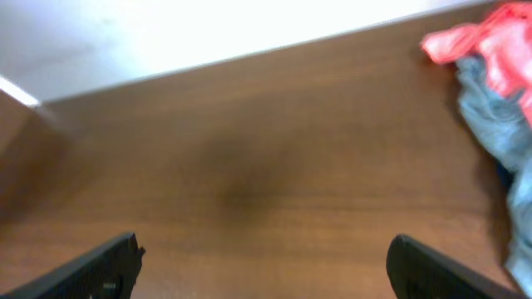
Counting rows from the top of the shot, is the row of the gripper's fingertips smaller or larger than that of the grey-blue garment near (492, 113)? larger
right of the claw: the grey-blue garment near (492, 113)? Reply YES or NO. YES
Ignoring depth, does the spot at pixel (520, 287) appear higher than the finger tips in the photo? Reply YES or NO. NO
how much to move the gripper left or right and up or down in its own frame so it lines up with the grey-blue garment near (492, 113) right 11.6 inches / down 1.2 inches
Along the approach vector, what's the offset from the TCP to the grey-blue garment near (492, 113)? 10.4 inches
